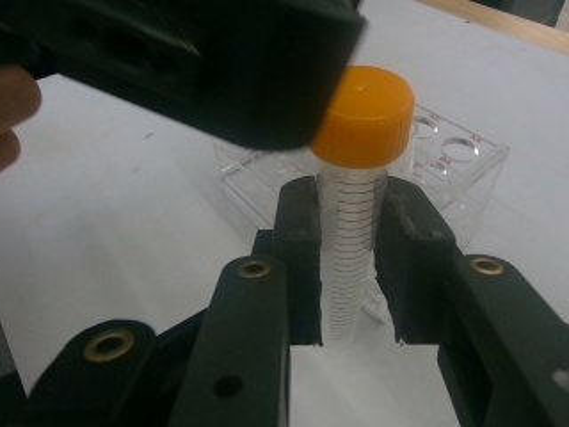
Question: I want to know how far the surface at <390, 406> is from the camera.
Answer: 170 mm

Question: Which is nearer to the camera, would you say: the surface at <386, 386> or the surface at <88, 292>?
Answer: The surface at <386, 386>

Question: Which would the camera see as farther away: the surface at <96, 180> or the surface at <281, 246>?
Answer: The surface at <96, 180>

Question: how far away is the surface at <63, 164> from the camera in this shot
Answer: 306 mm

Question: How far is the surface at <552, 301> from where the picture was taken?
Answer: 193 mm

